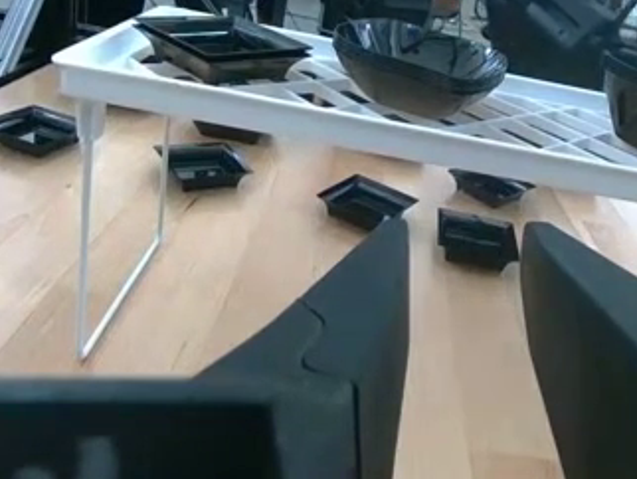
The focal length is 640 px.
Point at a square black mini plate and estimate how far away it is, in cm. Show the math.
Pixel: (361, 200)
Edge pixels: (328, 188), (396, 216)
Span in the image = √((396 − 328)² + (216 − 188)²) = 74 px
Physical span ≈ 5.6 cm
Distance = focal length × physical span ÷ span in the image = 640 × 5.6 ÷ 74 = 48.4 cm
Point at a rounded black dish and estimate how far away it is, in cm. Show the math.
Pixel: (424, 72)
Edge pixels: (334, 48), (491, 90)
Span in the image = √((491 − 334)² + (90 − 48)²) = 163 px
Physical span ≈ 7.0 cm
Distance = focal length × physical span ÷ span in the image = 640 × 7.0 ÷ 163 = 27.5 cm
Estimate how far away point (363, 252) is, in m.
0.091
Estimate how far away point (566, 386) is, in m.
0.083
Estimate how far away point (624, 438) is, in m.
0.068
